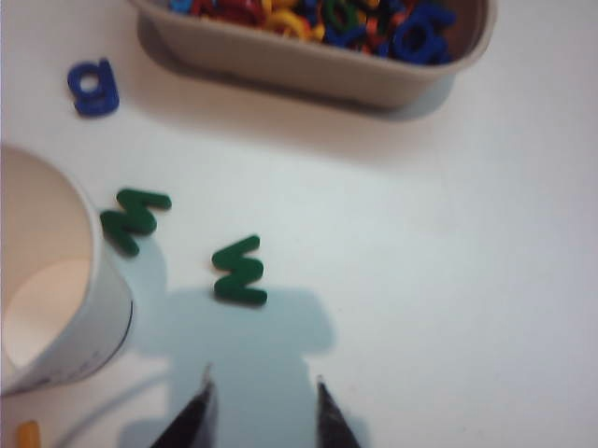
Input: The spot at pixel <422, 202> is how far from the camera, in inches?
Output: Maybe 8.9 inches.
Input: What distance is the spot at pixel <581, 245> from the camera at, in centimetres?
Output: It's roughly 22.6 centimetres from the lens.
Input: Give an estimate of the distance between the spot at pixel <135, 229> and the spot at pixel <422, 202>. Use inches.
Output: approx 5.7 inches
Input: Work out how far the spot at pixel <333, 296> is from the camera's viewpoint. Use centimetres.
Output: The spot at pixel <333, 296> sits about 20.2 centimetres away.
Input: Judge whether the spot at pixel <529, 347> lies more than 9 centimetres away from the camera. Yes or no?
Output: Yes.
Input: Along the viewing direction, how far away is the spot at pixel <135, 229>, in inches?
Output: Estimated at 7.8 inches.
